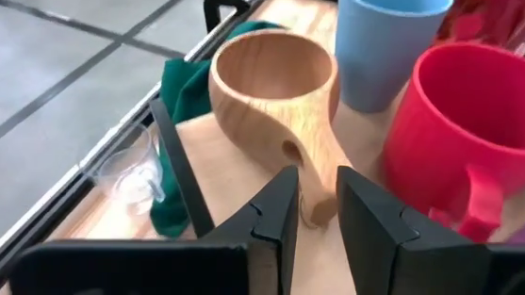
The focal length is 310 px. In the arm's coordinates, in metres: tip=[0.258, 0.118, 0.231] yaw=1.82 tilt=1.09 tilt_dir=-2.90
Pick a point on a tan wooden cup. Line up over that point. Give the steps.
Tan wooden cup: at (271, 80)
Where the gripper would land: (308, 265)
Error right in the image ≈ -0.028 m
Error up in the image ≈ 0.143 m
Image right, in the arm's axes = (cos(yaw), sin(yaw)) = (cos(1.82), sin(1.82)) = (-0.247, 0.969)
Image up, in the arm's axes = (-sin(yaw), cos(yaw)) = (-0.969, -0.247)
Move = error right × image right + error up × image up = -0.028 × (-0.247, 0.969) + 0.143 × (-0.969, -0.247) = (-0.132, -0.062) m
New position = tip + move = (0.258, 0.118) + (-0.132, -0.062) = (0.126, 0.056) m
Distance to move = √((-0.132)² + (-0.062)²) = 0.146 m
Lined up already (within 0.02 m)? 0.146 ≥ 0.02, so no
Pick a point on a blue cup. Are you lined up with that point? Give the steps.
Blue cup: at (389, 25)
Where the gripper would land: (308, 265)
Error right in the image ≈ 0.050 m
Error up in the image ≈ 0.120 m
Image right, in the arm's axes = (cos(yaw), sin(yaw)) = (cos(1.82), sin(1.82)) = (-0.247, 0.969)
Image up, in the arm's axes = (-sin(yaw), cos(yaw)) = (-0.969, -0.247)
Move = error right × image right + error up × image up = 0.050 × (-0.247, 0.969) + 0.120 × (-0.969, -0.247) = (-0.129, 0.019) m
New position = tip + move = (0.258, 0.118) + (-0.129, 0.019) = (0.129, 0.137) m
Distance to move = √((-0.129)² + 0.019²) = 0.130 m
Lined up (within 0.02 m)? 0.130 ≥ 0.02, so no
